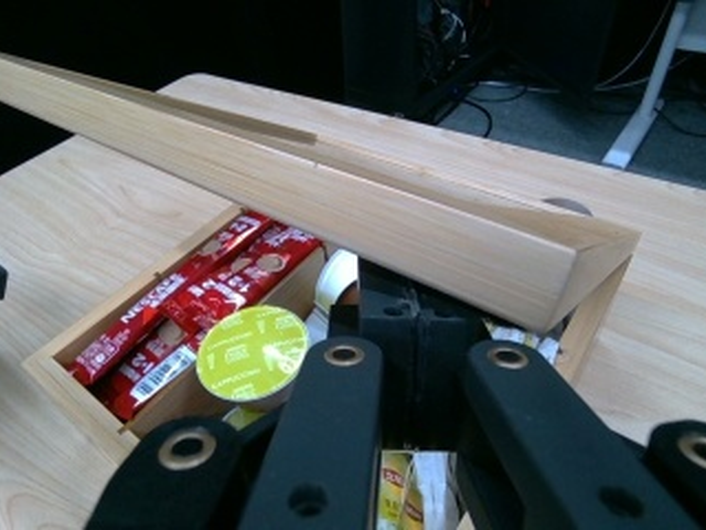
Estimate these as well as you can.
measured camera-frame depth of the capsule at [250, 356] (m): 0.2
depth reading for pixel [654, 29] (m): 1.6
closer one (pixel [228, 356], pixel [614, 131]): pixel [228, 356]
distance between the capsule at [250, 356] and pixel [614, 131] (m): 1.7
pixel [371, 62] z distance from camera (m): 1.6
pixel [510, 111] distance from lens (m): 1.8
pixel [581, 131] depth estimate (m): 1.6
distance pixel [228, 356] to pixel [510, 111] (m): 1.8
